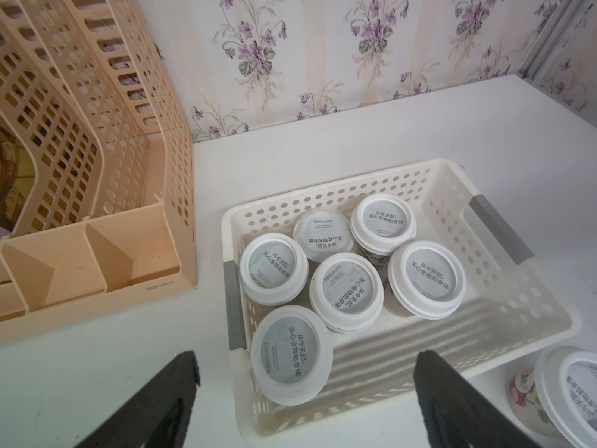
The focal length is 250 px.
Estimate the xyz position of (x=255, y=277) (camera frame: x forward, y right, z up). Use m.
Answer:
(0.258, -0.043, -0.051)

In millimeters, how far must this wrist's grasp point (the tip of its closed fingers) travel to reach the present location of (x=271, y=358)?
134

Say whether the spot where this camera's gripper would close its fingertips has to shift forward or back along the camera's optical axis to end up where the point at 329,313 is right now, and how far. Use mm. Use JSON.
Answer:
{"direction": "forward", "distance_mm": 127}

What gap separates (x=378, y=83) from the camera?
54.4cm

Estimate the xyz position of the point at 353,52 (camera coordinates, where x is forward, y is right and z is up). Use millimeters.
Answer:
(485, 109, 316)

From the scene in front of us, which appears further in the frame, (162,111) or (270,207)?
(162,111)

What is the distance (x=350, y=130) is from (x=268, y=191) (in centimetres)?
21.1

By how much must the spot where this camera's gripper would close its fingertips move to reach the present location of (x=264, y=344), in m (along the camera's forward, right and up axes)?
(0.122, -0.032, -0.047)

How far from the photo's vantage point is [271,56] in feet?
1.495

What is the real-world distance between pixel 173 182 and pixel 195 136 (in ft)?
0.694

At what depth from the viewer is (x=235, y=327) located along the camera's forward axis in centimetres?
22.2

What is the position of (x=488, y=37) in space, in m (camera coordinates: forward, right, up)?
(0.532, 0.418, 0.384)

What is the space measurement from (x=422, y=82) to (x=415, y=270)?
19.83 inches

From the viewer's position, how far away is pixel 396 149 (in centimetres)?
45.3

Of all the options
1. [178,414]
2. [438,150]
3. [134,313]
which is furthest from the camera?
[438,150]

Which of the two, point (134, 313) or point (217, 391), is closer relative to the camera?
point (217, 391)

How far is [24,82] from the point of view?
347 millimetres

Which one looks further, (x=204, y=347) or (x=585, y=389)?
(x=204, y=347)

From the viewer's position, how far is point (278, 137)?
1.614ft

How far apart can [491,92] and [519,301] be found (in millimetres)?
489

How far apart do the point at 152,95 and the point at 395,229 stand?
1.166 ft

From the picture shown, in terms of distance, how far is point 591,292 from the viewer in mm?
295

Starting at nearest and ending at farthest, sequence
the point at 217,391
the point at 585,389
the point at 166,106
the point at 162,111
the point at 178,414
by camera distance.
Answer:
the point at 178,414 < the point at 585,389 < the point at 217,391 < the point at 162,111 < the point at 166,106

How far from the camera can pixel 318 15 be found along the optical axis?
0.429m

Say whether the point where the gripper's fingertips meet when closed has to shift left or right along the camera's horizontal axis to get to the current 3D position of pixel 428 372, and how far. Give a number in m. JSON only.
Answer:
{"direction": "right", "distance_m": 0.041}

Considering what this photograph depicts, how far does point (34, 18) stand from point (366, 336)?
0.484m

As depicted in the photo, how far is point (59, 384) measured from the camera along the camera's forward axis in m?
0.283
